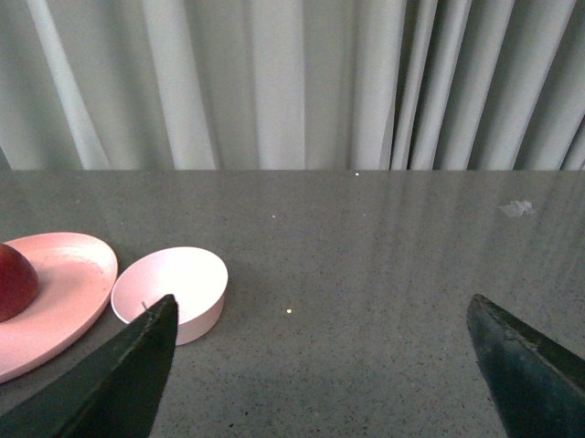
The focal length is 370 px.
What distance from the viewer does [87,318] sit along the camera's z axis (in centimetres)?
37.4

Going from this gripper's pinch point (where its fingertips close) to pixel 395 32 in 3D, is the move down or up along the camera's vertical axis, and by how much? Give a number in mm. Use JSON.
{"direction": "up", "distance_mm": 317}

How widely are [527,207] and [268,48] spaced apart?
506 mm

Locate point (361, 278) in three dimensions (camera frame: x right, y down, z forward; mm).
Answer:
(86, 69, 455)

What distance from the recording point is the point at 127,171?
73.3 cm

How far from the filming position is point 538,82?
597 millimetres

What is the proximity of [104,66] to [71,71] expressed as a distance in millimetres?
53

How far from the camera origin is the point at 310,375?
13.45 inches

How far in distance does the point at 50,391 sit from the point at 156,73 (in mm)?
659

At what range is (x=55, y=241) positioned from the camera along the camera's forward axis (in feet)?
1.616

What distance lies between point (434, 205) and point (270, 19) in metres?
0.402

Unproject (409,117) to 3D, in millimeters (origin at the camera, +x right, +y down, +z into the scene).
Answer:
(205, -188, 641)

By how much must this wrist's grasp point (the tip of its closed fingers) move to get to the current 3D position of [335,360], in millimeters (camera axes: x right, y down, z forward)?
(33, 112, 255)

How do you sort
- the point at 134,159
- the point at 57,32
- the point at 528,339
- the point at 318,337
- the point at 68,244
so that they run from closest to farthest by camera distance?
1. the point at 528,339
2. the point at 318,337
3. the point at 68,244
4. the point at 57,32
5. the point at 134,159

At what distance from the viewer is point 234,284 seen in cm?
44.7

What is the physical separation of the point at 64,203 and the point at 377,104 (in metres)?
0.564

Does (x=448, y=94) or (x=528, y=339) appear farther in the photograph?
(x=448, y=94)

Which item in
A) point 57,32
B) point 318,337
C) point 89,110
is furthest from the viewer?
point 89,110

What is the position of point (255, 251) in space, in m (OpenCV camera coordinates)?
(-0.051, 0.039, 0.503)

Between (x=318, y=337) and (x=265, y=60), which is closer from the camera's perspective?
(x=318, y=337)

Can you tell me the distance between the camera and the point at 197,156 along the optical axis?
718 mm

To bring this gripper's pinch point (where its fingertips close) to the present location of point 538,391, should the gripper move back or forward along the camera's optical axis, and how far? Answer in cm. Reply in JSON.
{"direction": "back", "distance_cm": 2.6}

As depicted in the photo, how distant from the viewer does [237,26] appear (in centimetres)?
59.7

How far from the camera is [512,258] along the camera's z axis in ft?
1.605

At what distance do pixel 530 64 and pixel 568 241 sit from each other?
0.296 m

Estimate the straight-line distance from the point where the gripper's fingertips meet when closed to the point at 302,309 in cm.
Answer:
32.0

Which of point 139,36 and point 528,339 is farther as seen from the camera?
point 139,36
